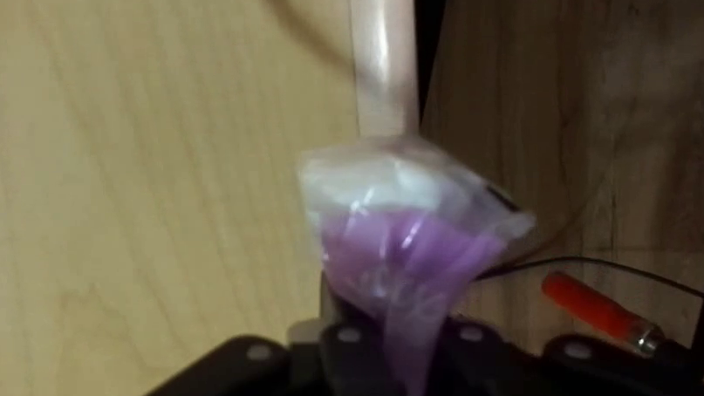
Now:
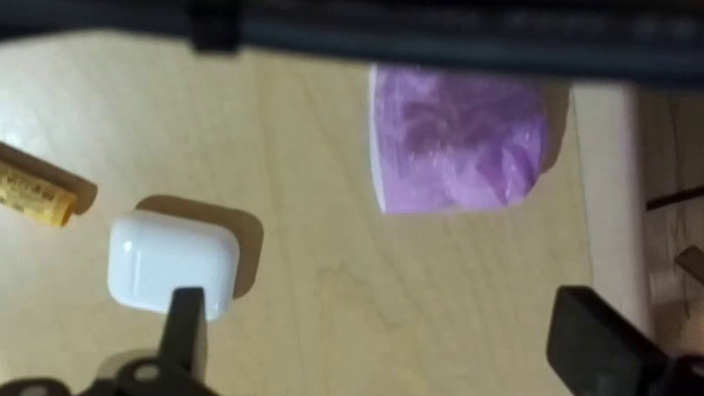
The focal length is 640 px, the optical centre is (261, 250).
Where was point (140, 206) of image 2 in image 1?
out of view
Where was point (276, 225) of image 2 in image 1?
[5, 231]
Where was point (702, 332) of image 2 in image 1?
out of view
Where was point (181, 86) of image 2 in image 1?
out of view
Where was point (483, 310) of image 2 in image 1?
hidden
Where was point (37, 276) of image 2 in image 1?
out of view
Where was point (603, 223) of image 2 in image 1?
hidden
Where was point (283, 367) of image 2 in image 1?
out of view
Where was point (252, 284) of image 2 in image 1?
out of view
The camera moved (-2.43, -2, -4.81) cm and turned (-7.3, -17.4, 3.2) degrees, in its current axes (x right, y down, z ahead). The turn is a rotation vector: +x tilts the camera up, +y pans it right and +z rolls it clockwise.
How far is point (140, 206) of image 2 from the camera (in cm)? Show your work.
Same point in image 1: out of view, so can't triangulate
Depth ≈ 26.8 cm
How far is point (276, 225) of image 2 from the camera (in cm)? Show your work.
Same point in image 1: (5, 231)
Lens distortion: small
Without the rotation = (5, 231) rotated by (7.3, 17.4, -3.2) degrees = (208, 161)
Disparity in x = 208 − 276 = -68 px
Pixels from centre = 208 − 261 = -53 px
Depth = (focal length × move right − pixels from centre × move ahead) ÷ disparity = (640 × (-2.43) − (-53) × (-4.81)) ÷ (-68) = (-1555.2 − 254.93) ÷ (-68) = -1810.13 ÷ (-68) = 26.6 cm
